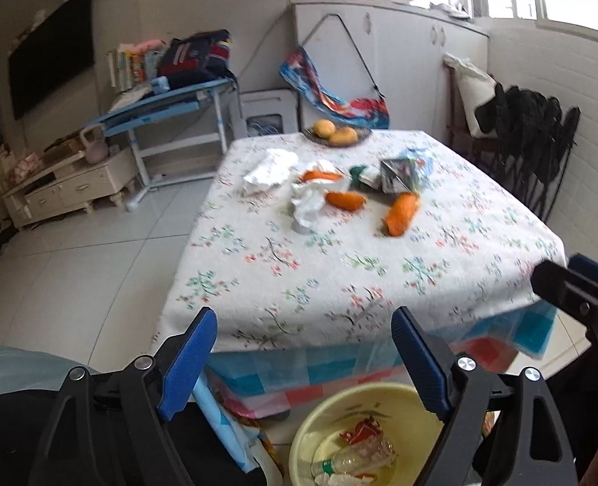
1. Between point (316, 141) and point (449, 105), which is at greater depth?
point (449, 105)
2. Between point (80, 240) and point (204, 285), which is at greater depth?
point (80, 240)
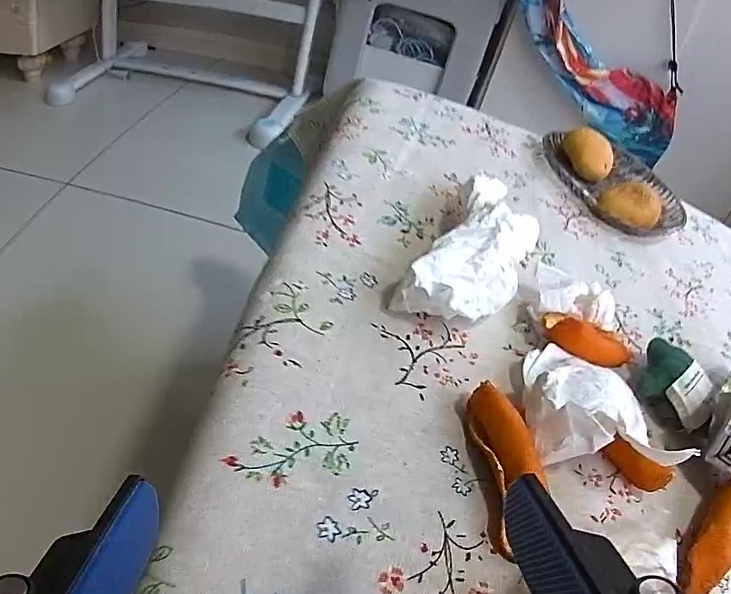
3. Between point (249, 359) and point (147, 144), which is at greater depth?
point (147, 144)
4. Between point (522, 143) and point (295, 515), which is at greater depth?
point (522, 143)
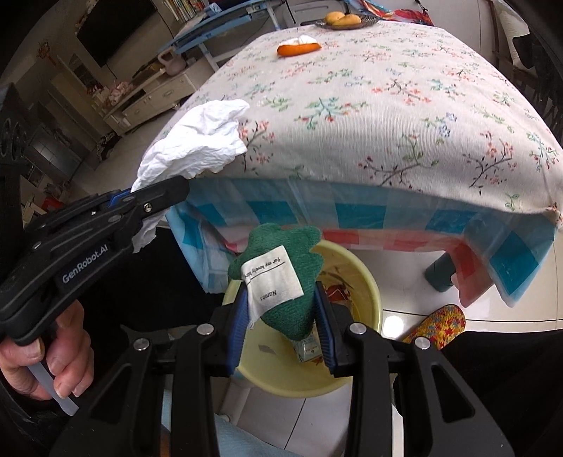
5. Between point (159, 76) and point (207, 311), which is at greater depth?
point (159, 76)
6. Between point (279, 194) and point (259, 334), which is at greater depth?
point (259, 334)
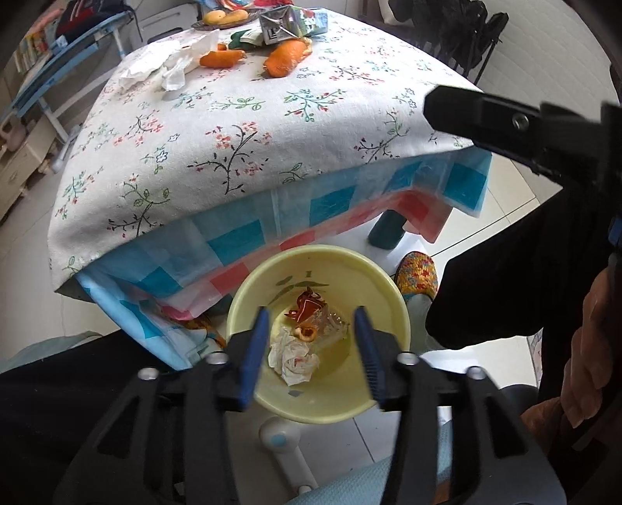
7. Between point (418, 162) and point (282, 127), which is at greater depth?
point (418, 162)
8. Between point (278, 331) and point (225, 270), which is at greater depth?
point (278, 331)
